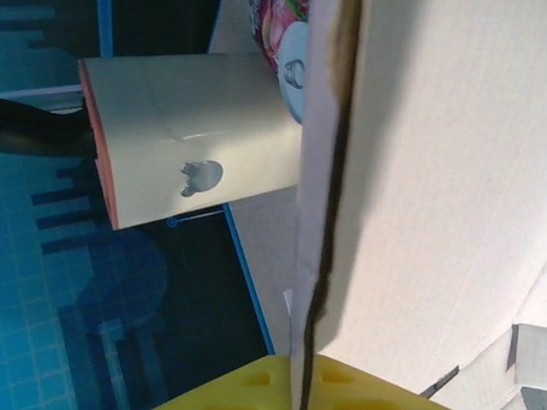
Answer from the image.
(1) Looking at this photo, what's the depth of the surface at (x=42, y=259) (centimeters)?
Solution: Approximately 75.5 centimeters.
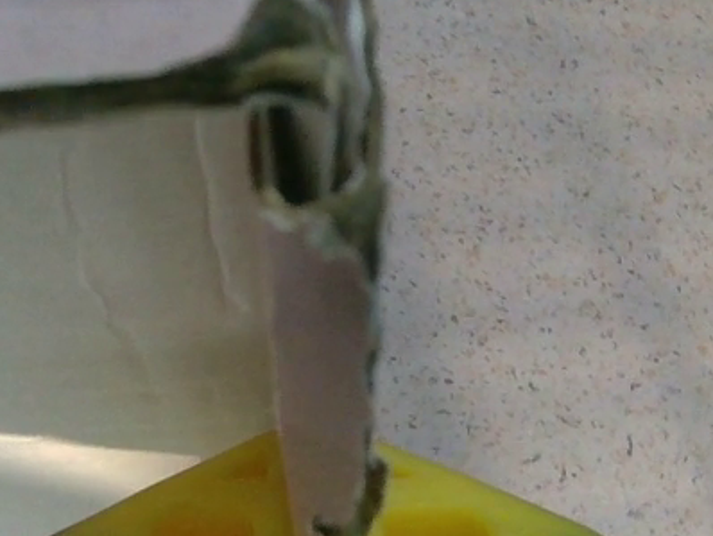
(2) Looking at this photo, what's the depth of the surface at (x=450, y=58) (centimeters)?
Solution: Approximately 31.2 centimeters.
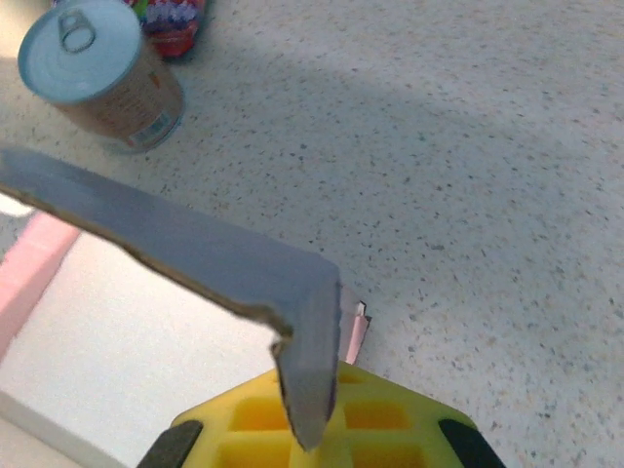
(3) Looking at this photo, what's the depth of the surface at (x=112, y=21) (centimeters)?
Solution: Approximately 22.4 centimeters.
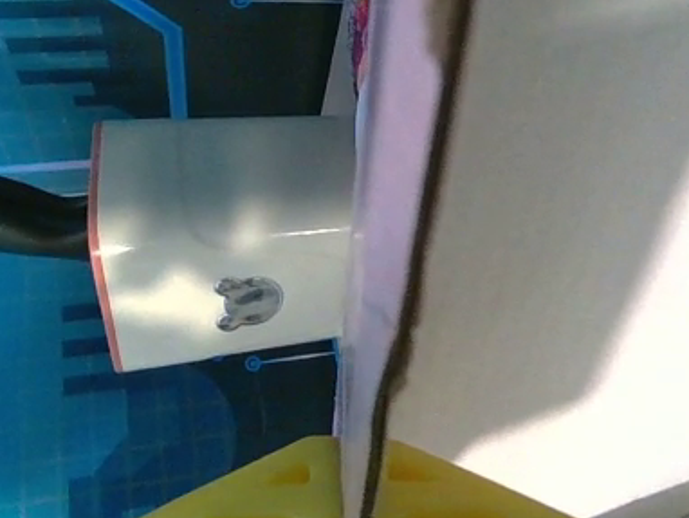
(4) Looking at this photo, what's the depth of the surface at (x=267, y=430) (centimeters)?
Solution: Approximately 79.9 centimeters.
